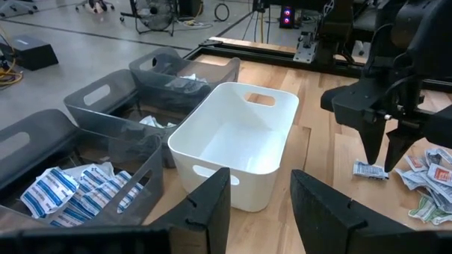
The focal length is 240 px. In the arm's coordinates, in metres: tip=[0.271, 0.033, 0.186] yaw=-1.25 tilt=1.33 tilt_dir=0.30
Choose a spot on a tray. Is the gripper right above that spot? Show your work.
Tray: pixel (239, 146)
Going straight down, the gripper lands: below the image
Offset right in the image: about -0.002 m
Offset up in the image: about 0.252 m
Image right, in the arm's axes = (cos(yaw), sin(yaw)) = (cos(-1.25), sin(-1.25)) = (0.315, -0.949)
Image up, in the arm's axes = (-sin(yaw), cos(yaw)) = (0.949, 0.315)
Move = offset right * image right + offset up * image up = -0.002 * (0.315, -0.949) + 0.252 * (0.949, 0.315) = (0.239, 0.081) m
Goal = tip + move = (0.271, 0.033) + (0.239, 0.081) = (0.510, 0.114) m
Distance to move = sqrt(0.239^2 + 0.081^2) = 0.252 m
Lined up (within 0.02 m)? 0.252 >= 0.02, so no
